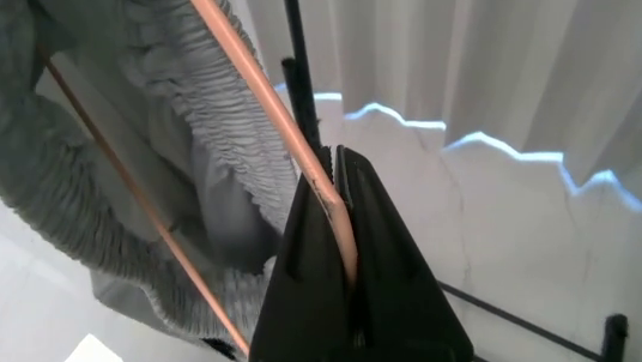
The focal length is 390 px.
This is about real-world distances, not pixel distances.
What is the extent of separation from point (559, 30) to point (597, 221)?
1.913 feet

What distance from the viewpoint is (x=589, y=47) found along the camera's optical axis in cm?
98.6

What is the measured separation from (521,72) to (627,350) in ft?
2.507

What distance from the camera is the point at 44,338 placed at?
45.78 inches

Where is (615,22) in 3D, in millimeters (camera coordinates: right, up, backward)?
(683, 370, -915)

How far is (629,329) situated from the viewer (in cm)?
101.2

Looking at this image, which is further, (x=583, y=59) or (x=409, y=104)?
(x=409, y=104)

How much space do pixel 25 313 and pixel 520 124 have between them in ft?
5.655

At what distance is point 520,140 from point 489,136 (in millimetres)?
104

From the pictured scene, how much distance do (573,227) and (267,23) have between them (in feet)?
4.133

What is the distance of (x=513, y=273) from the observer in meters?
1.129

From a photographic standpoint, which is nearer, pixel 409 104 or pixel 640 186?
pixel 640 186

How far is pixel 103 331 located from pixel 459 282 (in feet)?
3.521

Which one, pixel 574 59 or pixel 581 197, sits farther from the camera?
pixel 581 197

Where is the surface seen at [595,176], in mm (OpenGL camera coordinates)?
(855, 14, -1238)

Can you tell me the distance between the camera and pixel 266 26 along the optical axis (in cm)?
150.3

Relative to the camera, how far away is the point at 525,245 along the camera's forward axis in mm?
1175

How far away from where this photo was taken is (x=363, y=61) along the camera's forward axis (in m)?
1.391

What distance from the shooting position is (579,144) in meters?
1.203

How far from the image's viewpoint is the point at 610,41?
95.2 centimetres

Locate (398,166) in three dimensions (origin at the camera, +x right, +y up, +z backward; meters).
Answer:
(0.275, 0.054, -1.402)
